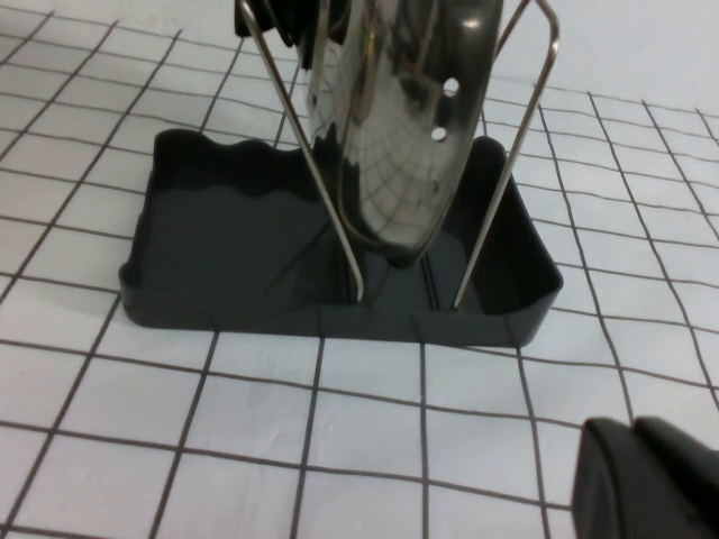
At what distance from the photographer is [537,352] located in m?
0.354

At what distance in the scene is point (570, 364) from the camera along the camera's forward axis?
351 mm

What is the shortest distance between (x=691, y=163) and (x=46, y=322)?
465mm

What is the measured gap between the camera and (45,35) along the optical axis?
1.652ft

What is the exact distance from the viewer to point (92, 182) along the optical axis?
1.284ft

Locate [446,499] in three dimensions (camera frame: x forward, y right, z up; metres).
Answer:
(0.284, 0.037, -0.089)

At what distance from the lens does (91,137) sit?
1.385ft

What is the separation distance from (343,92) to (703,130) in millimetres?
451

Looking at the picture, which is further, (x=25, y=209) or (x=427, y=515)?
(x=25, y=209)

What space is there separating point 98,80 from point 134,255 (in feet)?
0.638

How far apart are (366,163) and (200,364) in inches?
5.10

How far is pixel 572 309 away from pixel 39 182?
0.305 metres

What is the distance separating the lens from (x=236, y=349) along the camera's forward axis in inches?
12.61

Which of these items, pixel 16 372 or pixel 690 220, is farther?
pixel 690 220

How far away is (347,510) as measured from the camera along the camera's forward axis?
27.2cm

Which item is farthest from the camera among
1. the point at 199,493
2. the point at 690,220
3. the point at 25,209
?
the point at 690,220

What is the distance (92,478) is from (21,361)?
0.225 feet

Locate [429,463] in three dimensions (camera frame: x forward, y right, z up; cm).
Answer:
(29.5, 3.1, -7.7)

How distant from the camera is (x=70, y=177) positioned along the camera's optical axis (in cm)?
39.0

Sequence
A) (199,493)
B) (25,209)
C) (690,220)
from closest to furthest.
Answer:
1. (199,493)
2. (25,209)
3. (690,220)

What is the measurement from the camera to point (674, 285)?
41.4 cm

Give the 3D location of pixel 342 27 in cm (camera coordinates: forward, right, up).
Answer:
(22.0, -0.5, 8.3)
